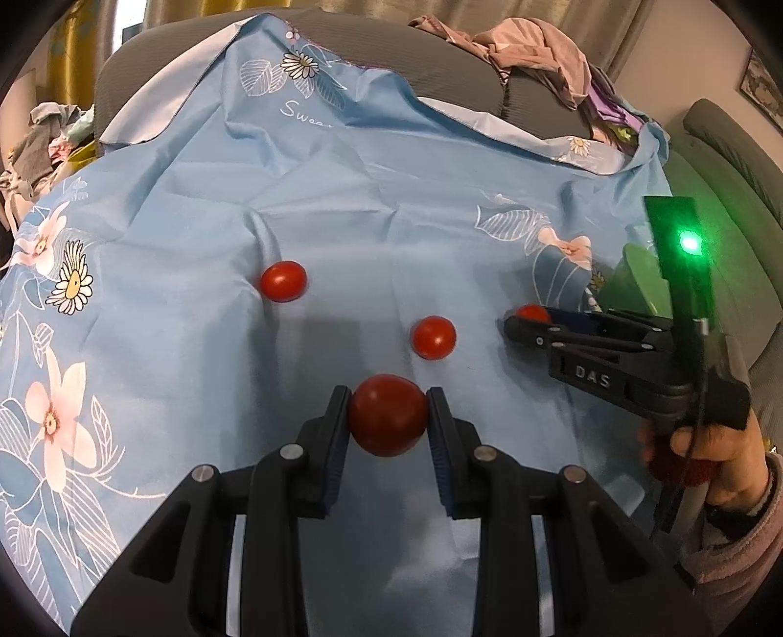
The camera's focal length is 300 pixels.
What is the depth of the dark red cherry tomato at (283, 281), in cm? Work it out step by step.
True size ≈ 2.6 cm
Endpoints: (283, 260), (283, 302)
Size in pixels = 302 − 260 = 42 px
Depth = focal length × true size ÷ size in pixels = 300 × 2.6 ÷ 42 = 18.6 cm
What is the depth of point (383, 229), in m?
0.229
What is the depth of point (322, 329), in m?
0.185
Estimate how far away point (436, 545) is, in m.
0.124
